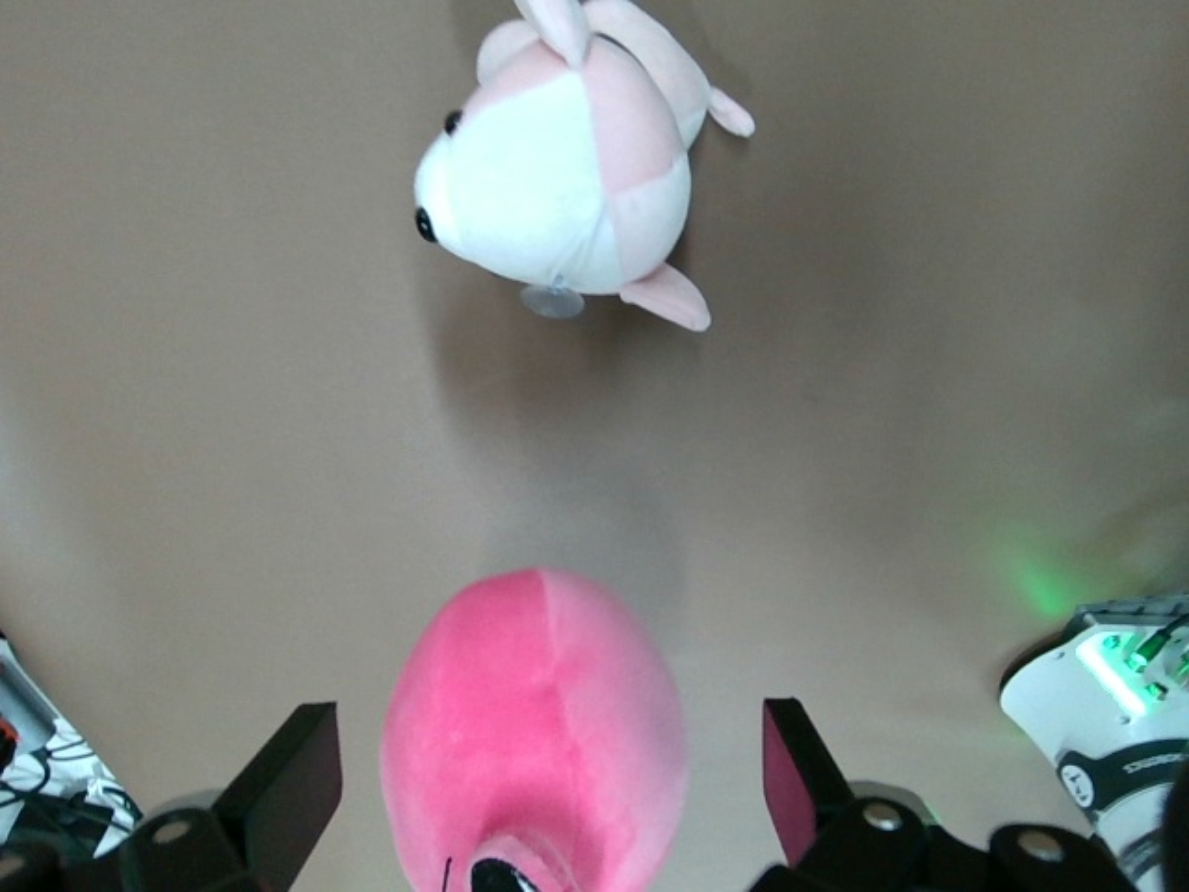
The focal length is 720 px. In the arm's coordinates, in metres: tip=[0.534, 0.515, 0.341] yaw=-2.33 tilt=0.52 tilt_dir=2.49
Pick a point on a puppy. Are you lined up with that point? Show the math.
Puppy: at (558, 177)
Spot straight below the gripper: (540, 217)
Offset right in the image ≈ 0.009 m
Offset up in the image ≈ 0.068 m
Image right, in the arm's axes = (cos(yaw), sin(yaw)) = (cos(-2.33), sin(-2.33)) = (-0.688, -0.725)
Image up, in the arm's axes = (-sin(yaw), cos(yaw)) = (0.725, -0.688)
Move = offset right * image right + offset up * image up = 0.009 * (-0.688, -0.725) + 0.068 * (0.725, -0.688) = (0.043, -0.053) m
Goal = tip + move = (0.534, 0.515) + (0.043, -0.053) = (0.577, 0.462) m
Distance to move = sqrt(0.043^2 + (-0.053)^2) = 0.068 m
Lined up (within 0.02 m)? 0.068 >= 0.02, so no
